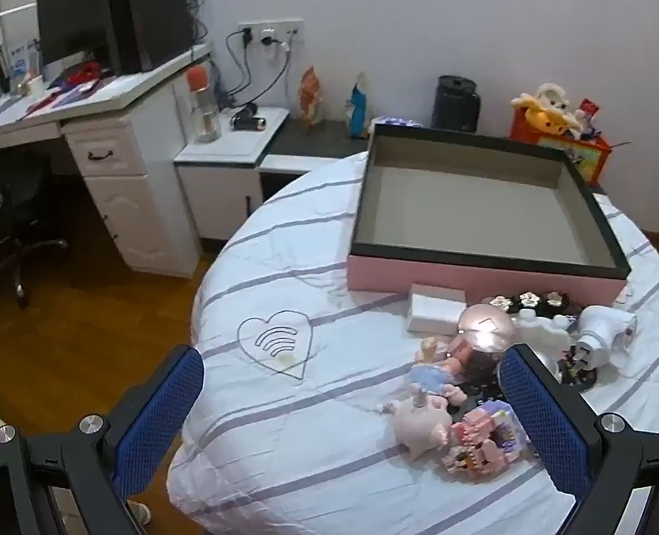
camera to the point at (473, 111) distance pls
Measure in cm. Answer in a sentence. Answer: The range from the camera to the point at (473, 111) is 99.0 cm.
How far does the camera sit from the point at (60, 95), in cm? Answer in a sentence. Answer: Looking through the camera, the point at (60, 95) is about 88.2 cm away.
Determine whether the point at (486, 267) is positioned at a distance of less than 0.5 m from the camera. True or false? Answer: true
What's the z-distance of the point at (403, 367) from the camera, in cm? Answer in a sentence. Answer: The camera is separated from the point at (403, 367) by 27.6 cm.
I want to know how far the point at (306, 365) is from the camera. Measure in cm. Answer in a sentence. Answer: The camera sees the point at (306, 365) at a depth of 27.9 cm.
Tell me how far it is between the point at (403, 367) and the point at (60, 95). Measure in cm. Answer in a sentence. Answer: The 3D distance between the point at (403, 367) and the point at (60, 95) comes to 135.5 cm.
